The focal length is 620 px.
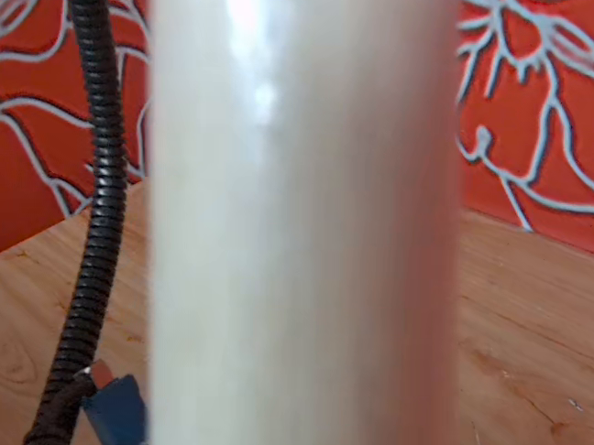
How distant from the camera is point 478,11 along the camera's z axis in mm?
479

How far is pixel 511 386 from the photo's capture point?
35.7cm

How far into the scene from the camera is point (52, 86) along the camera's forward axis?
0.564 meters

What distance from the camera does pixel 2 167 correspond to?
0.548 meters

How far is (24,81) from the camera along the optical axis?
544mm

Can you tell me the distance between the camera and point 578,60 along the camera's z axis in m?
0.440

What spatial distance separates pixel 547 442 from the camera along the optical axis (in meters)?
0.323
